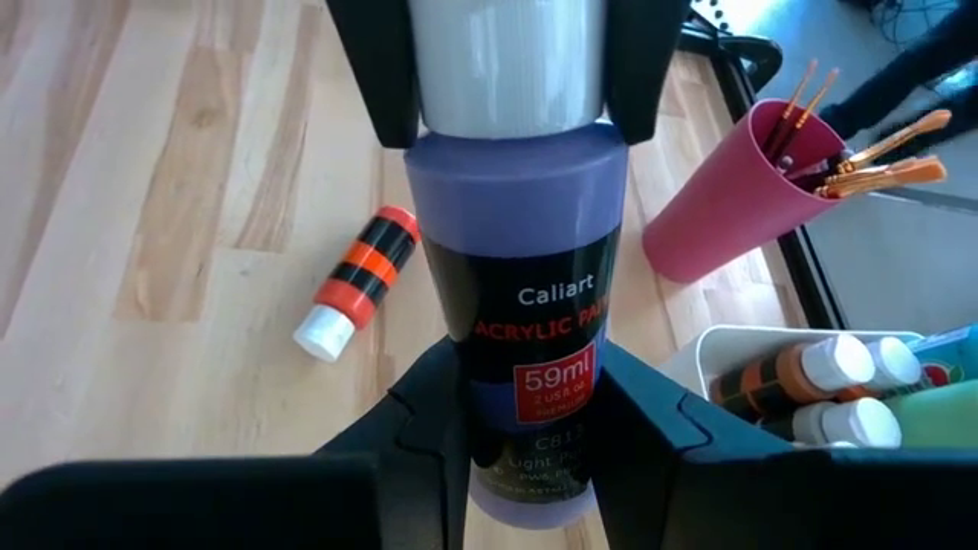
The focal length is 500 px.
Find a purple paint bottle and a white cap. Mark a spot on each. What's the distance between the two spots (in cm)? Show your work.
Purple paint bottle: pixel (517, 197), depth ≈ 6.1 cm
White cap: pixel (324, 333), depth ≈ 27.0 cm
Gap across the image ≈ 10.1 cm
Depth gap = 27.0 − 6.1 = 20.9 cm
Distance = √(gap across the image² + depth gap²) = √(10.1² + 20.9²) = 23.2 cm
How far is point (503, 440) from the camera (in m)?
0.085
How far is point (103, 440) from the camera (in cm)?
24.2
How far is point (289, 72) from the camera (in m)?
0.378
